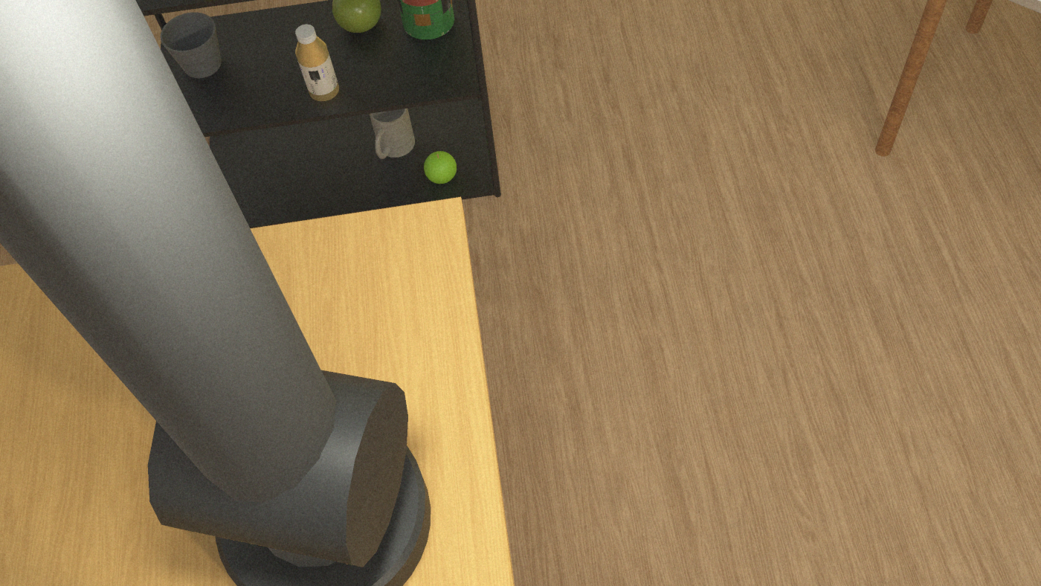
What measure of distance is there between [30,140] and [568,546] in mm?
1358

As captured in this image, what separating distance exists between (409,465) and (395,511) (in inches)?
1.31

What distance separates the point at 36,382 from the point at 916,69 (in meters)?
1.464

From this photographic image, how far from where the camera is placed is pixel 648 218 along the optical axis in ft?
6.201

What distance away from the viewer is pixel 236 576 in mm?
671

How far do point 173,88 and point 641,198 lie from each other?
159.5 centimetres

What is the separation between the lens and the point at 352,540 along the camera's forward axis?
57.7cm

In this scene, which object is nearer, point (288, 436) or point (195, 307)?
point (195, 307)

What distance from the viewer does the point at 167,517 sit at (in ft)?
1.950

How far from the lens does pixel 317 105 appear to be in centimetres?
171.6

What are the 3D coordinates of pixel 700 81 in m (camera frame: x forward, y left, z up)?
(2.055, -0.357, 0.419)

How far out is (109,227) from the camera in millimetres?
353

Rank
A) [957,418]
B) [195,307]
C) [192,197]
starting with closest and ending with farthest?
[192,197]
[195,307]
[957,418]

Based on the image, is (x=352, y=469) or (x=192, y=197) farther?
(x=352, y=469)

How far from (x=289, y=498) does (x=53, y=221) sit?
261 mm

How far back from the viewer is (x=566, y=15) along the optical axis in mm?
2174

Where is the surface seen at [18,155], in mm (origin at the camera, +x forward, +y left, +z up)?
(315, 152, 42)

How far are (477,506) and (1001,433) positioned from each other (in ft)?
3.950

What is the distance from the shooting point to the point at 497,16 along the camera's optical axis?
2.186 m

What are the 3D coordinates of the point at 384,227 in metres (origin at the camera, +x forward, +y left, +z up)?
(0.852, 0.112, 0.054)

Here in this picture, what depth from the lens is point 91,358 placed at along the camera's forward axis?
80.4cm

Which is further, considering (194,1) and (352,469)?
(194,1)

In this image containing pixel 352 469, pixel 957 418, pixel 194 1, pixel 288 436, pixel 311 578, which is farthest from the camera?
pixel 957 418
